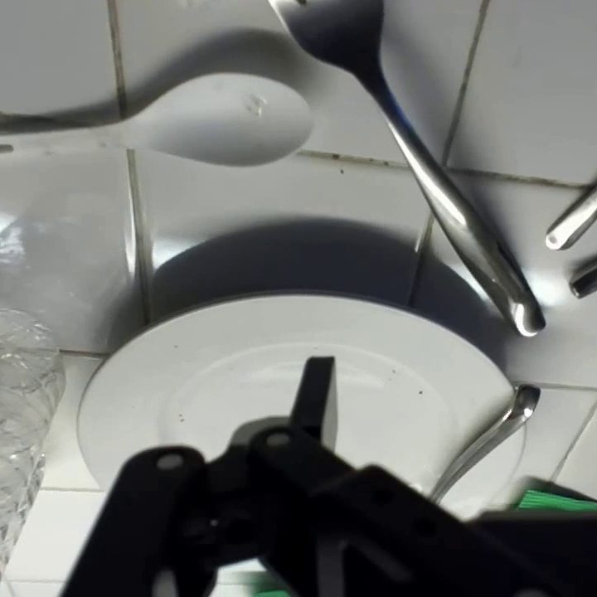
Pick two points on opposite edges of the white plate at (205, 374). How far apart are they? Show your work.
Real size ≈ 18.6 cm
Edges: (86, 390), (511, 395)
Size in pixels = √((511 - 86)² + (395 - 390)²) = 425 px
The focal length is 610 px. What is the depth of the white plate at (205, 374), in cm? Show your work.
Depth = focal length × real size / size in pixels = 610 × 18.6 / 425 = 26.7 cm
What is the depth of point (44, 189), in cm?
22.0
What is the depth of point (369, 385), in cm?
28.9
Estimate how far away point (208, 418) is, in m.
0.295
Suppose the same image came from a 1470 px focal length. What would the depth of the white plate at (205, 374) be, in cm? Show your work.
Depth = focal length × real size / size in pixels = 1470 × 18.6 / 425 = 64.3 cm
